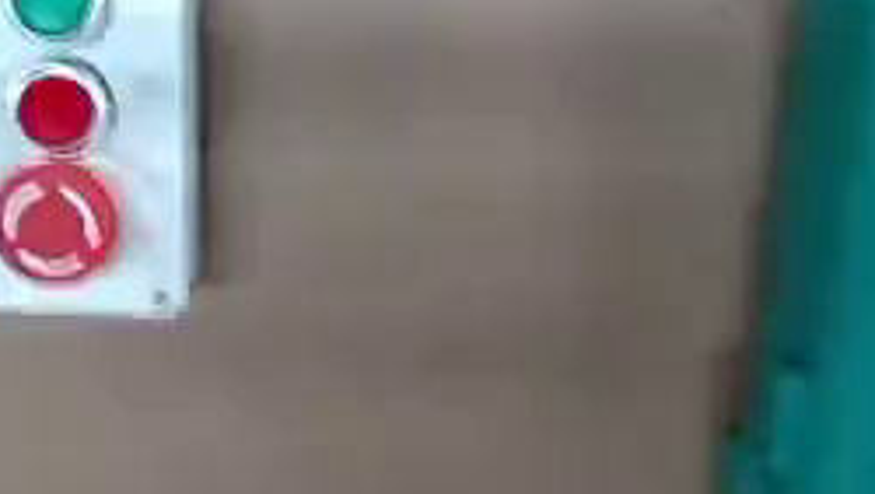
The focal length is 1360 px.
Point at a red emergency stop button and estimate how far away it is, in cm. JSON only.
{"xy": [57, 225], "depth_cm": 40.4}
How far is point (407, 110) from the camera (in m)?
0.477
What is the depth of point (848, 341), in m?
0.430
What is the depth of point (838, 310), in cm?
42.9
